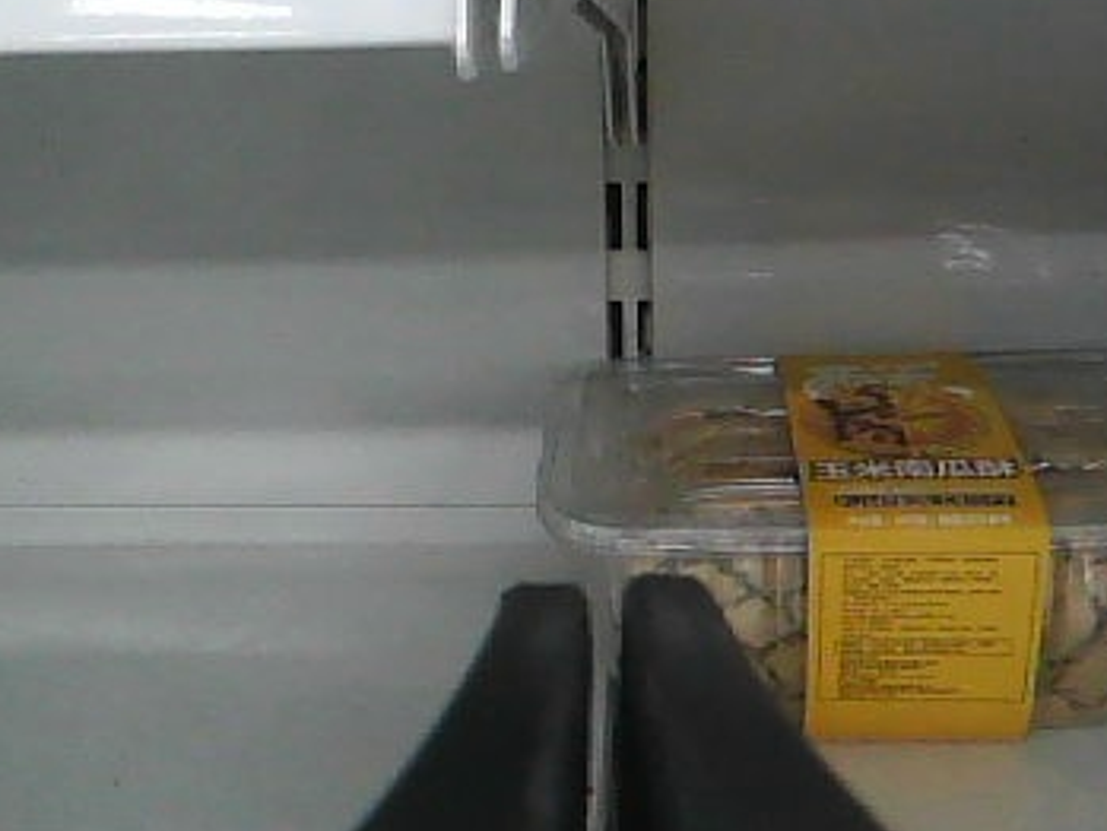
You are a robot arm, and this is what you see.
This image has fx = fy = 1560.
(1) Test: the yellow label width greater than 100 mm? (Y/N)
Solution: N.
